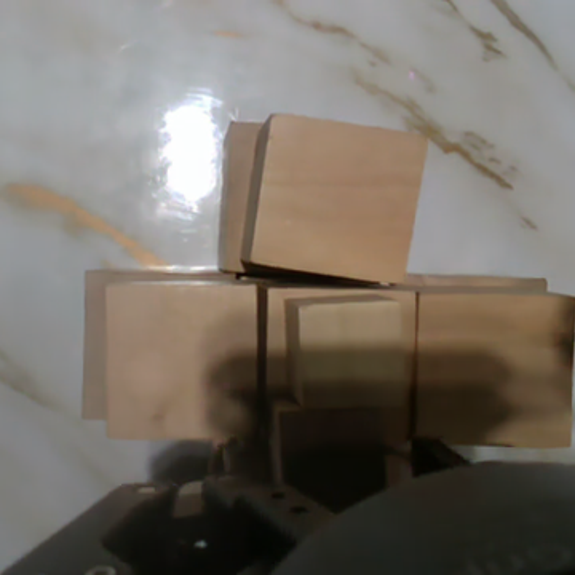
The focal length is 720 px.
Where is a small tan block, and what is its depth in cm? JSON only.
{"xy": [337, 170], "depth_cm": 22.5}
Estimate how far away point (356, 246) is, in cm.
22.7
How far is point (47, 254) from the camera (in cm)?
33.6
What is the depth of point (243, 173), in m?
0.273
